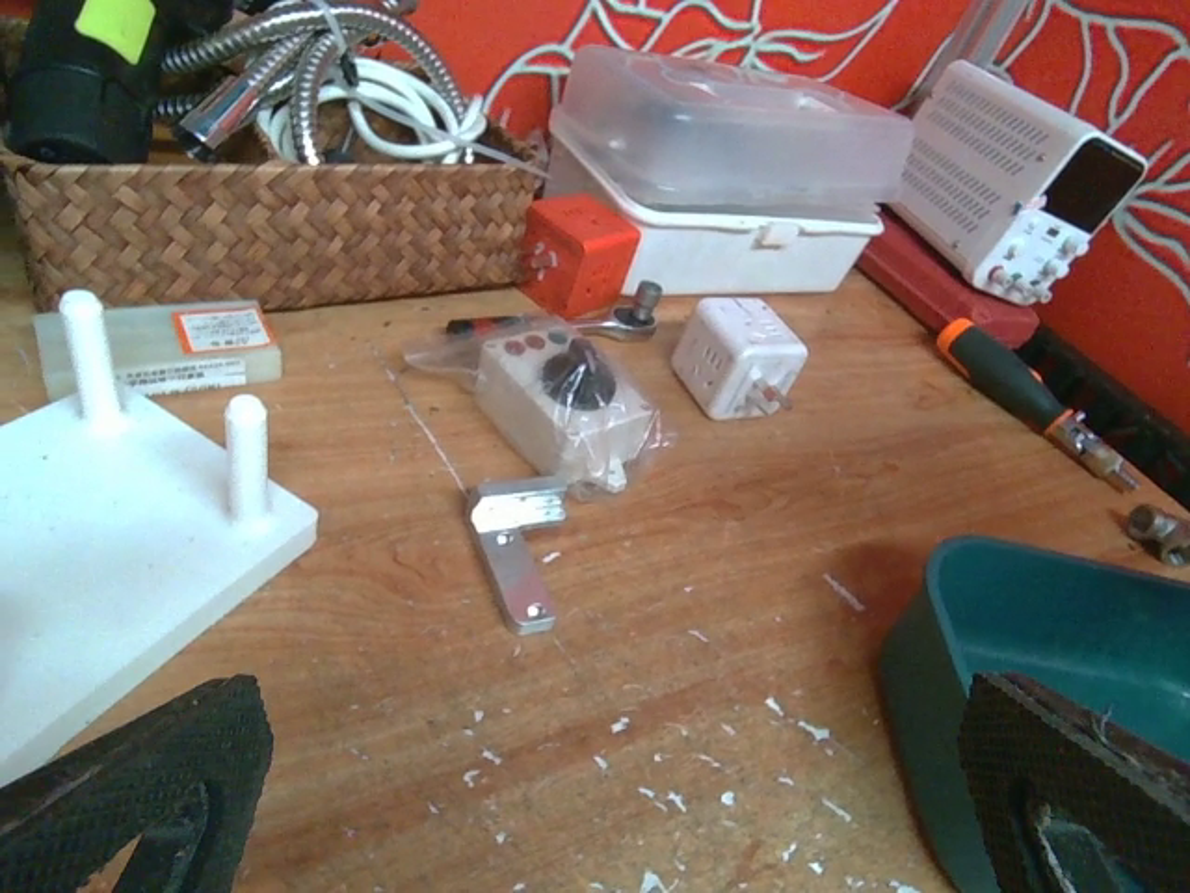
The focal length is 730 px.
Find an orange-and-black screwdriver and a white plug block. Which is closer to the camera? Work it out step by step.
Orange-and-black screwdriver: at (997, 373), depth ≈ 58.6 cm
White plug block: at (737, 358), depth ≈ 42.4 cm
Compare the depths: 42.4 < 58.6
Closer: white plug block
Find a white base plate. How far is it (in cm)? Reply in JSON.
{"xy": [125, 557], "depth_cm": 26.1}
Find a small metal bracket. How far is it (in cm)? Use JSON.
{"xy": [506, 510], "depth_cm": 33.4}
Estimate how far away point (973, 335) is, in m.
0.598
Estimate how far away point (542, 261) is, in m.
0.467
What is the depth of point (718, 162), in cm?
48.9
